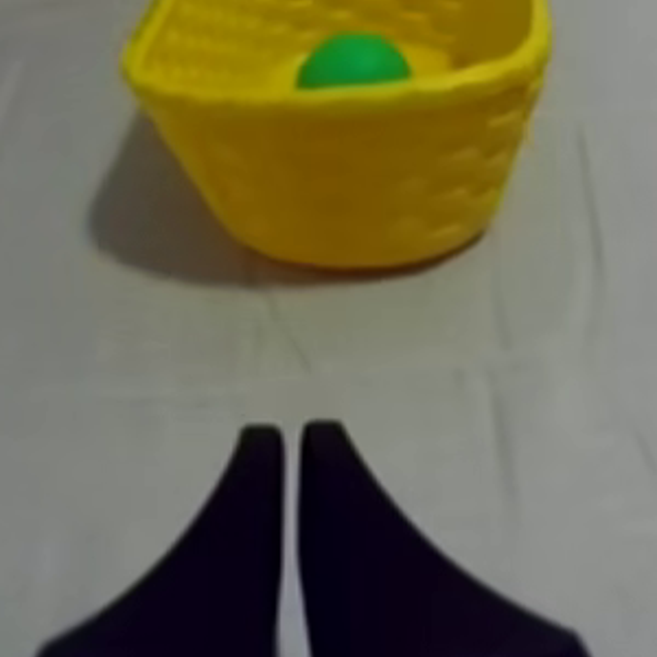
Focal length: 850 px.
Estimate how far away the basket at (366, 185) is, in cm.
36.5
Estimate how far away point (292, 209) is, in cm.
37.3
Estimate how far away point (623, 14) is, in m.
0.563
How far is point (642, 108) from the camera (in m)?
0.479
